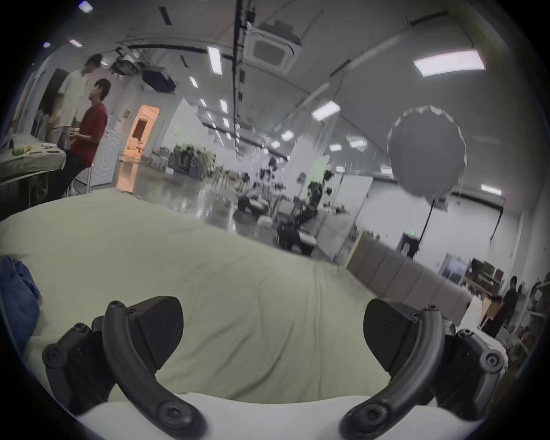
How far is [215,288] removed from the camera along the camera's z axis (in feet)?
1.568

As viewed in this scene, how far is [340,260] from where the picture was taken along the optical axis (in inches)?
122.19

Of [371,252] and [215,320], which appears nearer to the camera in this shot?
[215,320]

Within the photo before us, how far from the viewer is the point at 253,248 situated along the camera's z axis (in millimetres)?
966

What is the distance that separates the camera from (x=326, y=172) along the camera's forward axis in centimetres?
277.9

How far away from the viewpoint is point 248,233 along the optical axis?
276.0 cm

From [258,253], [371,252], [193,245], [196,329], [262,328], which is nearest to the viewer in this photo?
[196,329]

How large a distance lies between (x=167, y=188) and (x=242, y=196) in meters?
1.870

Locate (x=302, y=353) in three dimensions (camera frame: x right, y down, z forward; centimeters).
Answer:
(7.4, 36.5, 34.8)

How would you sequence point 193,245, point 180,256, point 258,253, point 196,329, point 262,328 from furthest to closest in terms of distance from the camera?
point 258,253 → point 193,245 → point 180,256 → point 262,328 → point 196,329

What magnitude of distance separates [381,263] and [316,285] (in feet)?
1.909

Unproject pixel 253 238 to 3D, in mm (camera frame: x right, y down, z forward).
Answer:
(-357, 283, 2631)

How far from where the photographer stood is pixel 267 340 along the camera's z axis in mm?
358

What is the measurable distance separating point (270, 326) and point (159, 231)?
2.014 feet

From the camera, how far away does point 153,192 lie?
2.485m

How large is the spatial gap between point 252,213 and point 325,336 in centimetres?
380.9

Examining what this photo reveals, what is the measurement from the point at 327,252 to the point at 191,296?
316.7 cm

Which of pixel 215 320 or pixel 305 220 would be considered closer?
pixel 215 320

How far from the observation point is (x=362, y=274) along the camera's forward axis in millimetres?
1133

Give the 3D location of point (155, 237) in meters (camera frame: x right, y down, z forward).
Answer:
(-0.501, 0.068, 0.563)

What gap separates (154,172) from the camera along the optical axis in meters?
4.071

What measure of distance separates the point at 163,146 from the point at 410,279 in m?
7.387
